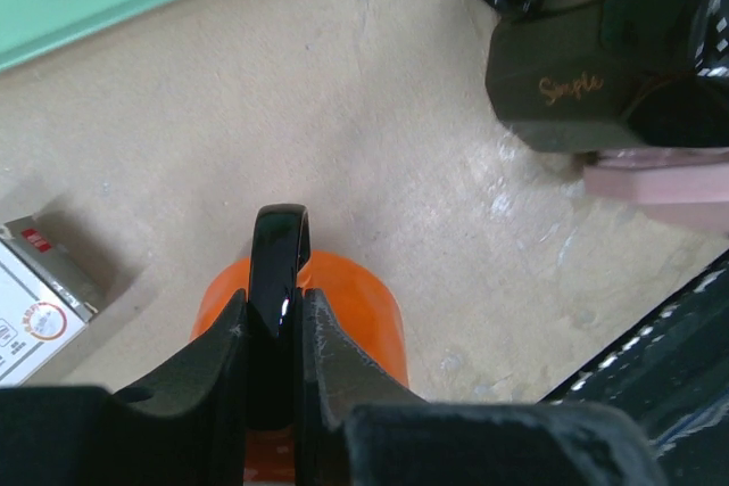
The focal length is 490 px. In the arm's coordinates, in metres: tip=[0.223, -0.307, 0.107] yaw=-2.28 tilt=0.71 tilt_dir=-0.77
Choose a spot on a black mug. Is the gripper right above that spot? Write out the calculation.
Black mug: pixel (643, 65)
Spot straight below the gripper: (285, 300)
Gap right in the picture ~ 0.108 m
Gap up in the picture ~ 0.071 m
Picture right, in the arm's axes = (cos(yaw), sin(yaw)) = (cos(-2.28), sin(-2.28)) = (-0.651, -0.759)
Picture up, in the arm's axes = (-sin(yaw), cos(yaw)) = (0.759, -0.651)
Move = gap right * picture right + gap up * picture up = 0.108 * (-0.651, -0.759) + 0.071 * (0.759, -0.651) = (-0.016, -0.128) m
Goal = tip + move = (0.223, -0.307) + (-0.016, -0.128) = (0.207, -0.435) m
Distance to move = sqrt((-0.016)**2 + (-0.128)**2) = 0.129 m
Lined up (within 0.02 m)? 0.129 >= 0.02, so no
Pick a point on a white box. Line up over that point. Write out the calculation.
White box: pixel (10, 304)
Spot straight below the gripper: (285, 300)
Gap right in the picture ~ -0.114 m
Gap up in the picture ~ -0.018 m
Picture right, in the arm's axes = (cos(yaw), sin(yaw)) = (cos(-2.28), sin(-2.28)) = (-0.651, -0.759)
Picture up, in the arm's axes = (-sin(yaw), cos(yaw)) = (0.759, -0.651)
Move = gap right * picture right + gap up * picture up = -0.114 * (-0.651, -0.759) + (-0.018) * (0.759, -0.651) = (0.061, 0.098) m
Goal = tip + move = (0.223, -0.307) + (0.061, 0.098) = (0.284, -0.209) m
Distance to move = sqrt(0.061**2 + 0.098**2) = 0.115 m
Lined up already (within 0.02 m)? 0.115 >= 0.02, so no
